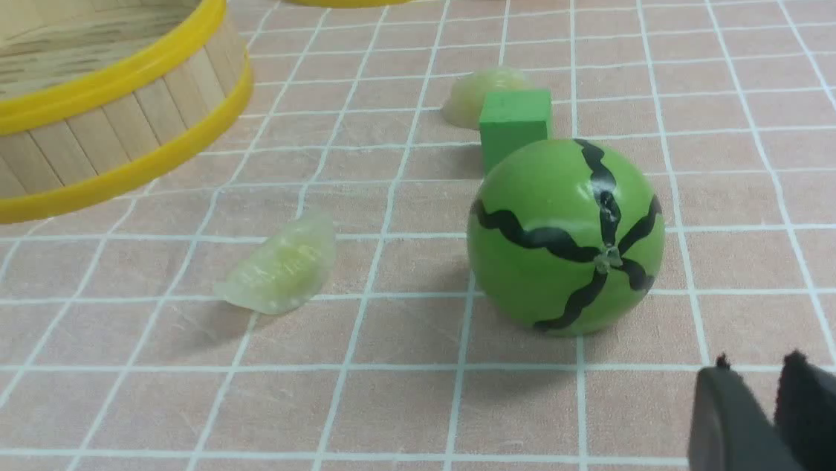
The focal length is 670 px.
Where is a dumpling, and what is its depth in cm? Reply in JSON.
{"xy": [279, 266], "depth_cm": 30.8}
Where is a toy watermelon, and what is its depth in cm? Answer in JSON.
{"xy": [565, 234], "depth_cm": 23.3}
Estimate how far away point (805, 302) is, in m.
0.285
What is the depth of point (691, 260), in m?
0.309
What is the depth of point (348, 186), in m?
0.376
